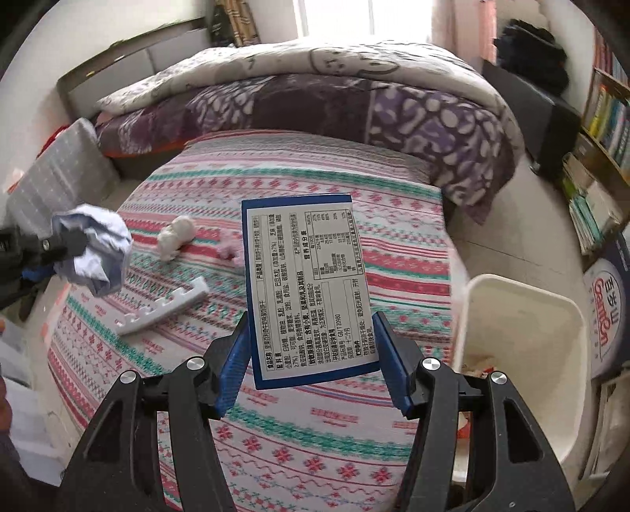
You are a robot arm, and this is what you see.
Input: Can you tell how far the flat blue-edged food box is from the camera?
Output: 10.6cm
Input: Depth estimate for the white notched foam strip, please.
Output: 23.4cm
Input: Tell me if the spot at pixel column 333, row 260 is nearer to the camera than 5cm. (yes/no)
Output: no
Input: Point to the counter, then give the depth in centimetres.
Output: not in this picture
Input: Point to a pink scrap.
Output: column 232, row 246
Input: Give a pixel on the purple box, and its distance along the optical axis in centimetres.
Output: no purple box in view
